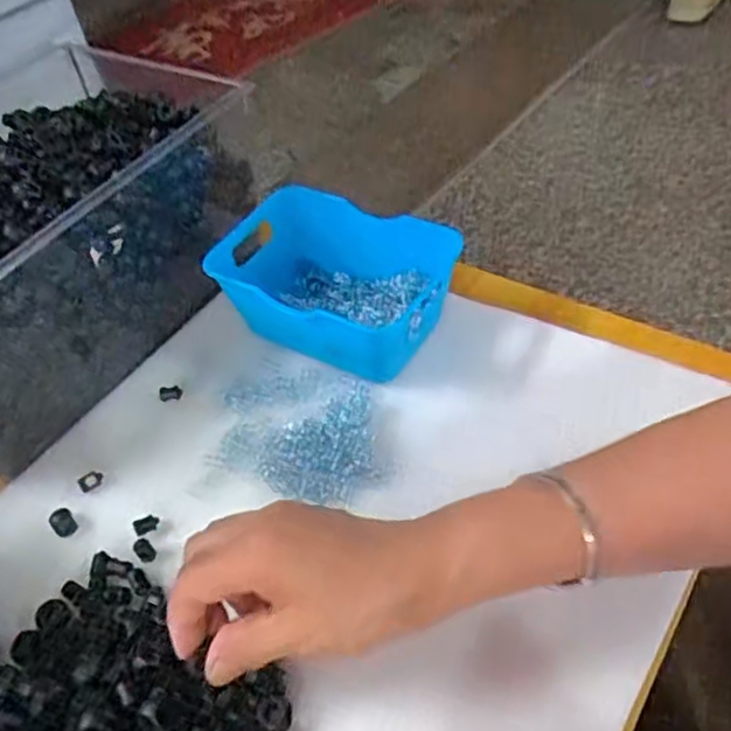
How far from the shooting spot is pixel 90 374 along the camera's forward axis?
506 mm

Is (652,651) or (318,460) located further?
(318,460)

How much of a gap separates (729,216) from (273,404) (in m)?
1.100

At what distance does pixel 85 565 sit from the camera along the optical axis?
425 millimetres

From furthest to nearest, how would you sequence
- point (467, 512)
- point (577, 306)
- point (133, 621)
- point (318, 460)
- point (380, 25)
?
point (380, 25)
point (577, 306)
point (318, 460)
point (133, 621)
point (467, 512)

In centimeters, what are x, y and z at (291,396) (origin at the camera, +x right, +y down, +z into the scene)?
(-4.8, 2.0, 49.4)

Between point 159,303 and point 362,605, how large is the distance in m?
0.300

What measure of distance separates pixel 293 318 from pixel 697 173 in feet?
3.778

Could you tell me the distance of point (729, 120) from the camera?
147.1 cm

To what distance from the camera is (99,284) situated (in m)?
0.484

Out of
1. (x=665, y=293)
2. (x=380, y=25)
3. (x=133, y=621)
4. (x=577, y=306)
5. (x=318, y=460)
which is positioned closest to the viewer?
(x=133, y=621)

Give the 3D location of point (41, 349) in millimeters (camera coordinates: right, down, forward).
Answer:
(-201, -10, 468)

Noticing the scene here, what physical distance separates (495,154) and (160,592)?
1.193 metres

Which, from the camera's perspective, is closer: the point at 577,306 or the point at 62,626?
the point at 62,626

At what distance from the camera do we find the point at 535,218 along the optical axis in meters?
1.317

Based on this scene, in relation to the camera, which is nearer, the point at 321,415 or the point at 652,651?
the point at 652,651

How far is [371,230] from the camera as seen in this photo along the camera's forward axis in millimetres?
528

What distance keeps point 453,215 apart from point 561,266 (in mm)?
217

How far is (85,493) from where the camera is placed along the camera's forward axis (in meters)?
0.463

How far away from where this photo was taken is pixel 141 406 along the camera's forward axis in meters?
0.511

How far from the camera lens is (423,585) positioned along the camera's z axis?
0.319 meters

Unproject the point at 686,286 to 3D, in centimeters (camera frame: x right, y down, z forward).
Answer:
(51.3, -12.6, 120.9)

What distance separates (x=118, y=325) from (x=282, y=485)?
0.166 m
